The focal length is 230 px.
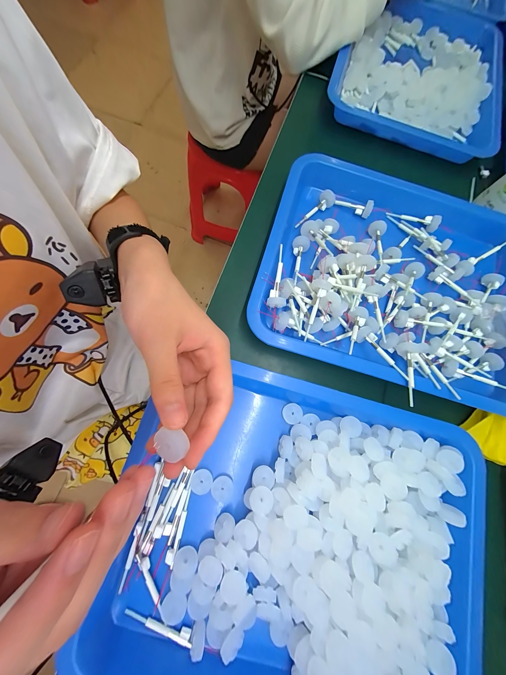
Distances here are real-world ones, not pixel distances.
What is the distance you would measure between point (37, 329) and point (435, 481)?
1.454ft

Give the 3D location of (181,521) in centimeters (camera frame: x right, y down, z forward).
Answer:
(-6.6, 17.0, 20.9)

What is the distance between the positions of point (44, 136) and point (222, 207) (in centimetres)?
121.7

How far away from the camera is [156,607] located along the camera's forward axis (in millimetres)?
193

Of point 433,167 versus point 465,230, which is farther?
point 433,167

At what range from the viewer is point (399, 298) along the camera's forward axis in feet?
0.89

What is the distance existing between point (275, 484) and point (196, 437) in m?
0.12

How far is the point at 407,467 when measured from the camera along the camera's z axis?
0.22m

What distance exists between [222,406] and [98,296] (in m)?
0.16

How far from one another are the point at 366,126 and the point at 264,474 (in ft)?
1.63

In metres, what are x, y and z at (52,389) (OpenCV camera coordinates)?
(-0.274, 0.071, 0.308)

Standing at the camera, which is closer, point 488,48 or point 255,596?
point 255,596

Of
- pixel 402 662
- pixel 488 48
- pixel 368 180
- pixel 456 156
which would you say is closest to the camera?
pixel 402 662

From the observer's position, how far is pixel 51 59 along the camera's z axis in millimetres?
183

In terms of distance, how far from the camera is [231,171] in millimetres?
744

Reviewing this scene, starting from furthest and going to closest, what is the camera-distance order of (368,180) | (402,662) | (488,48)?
(488,48) > (368,180) > (402,662)

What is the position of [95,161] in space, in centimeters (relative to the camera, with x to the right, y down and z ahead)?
(-16.8, -18.8, 24.1)

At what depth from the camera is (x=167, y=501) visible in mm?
211

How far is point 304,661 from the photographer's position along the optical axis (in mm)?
180

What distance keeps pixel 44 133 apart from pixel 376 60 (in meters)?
0.50

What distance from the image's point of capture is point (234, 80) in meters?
0.51

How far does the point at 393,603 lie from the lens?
7.39 inches

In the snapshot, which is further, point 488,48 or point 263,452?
point 488,48
